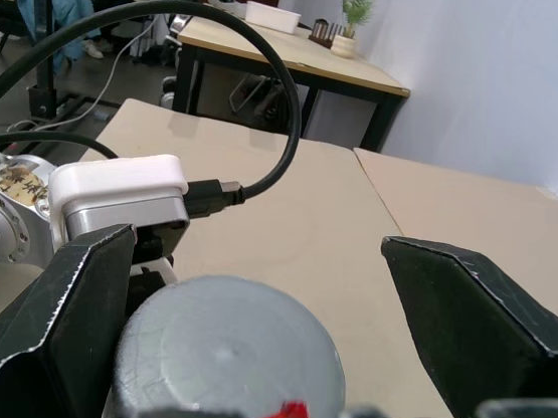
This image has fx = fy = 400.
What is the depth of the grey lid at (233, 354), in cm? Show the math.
True size ≈ 4.4 cm
Endpoints: (122, 336), (343, 372)
Apparent size = √((343 − 122)² + (372 − 336)²) = 224 px
Distance = focal length × true size / apparent size = 400 × 4.4 / 224 = 7.9 cm
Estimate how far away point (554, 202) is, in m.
0.73
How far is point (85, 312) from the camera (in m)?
0.07
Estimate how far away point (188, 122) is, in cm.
61.4
